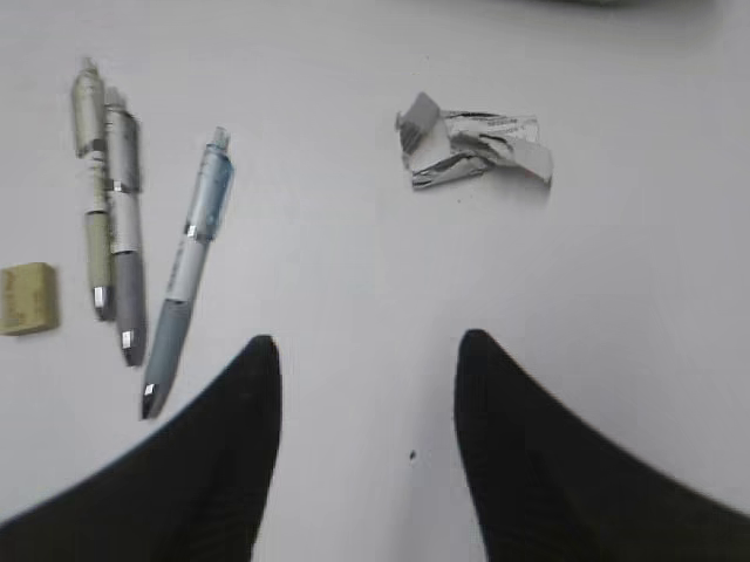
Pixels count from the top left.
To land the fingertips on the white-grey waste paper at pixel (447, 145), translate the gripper 4.2 cm to the right, 0.5 cm up and 18.9 cm forward.
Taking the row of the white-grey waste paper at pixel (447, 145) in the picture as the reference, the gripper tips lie below it.
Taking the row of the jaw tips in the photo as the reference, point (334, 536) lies below it.
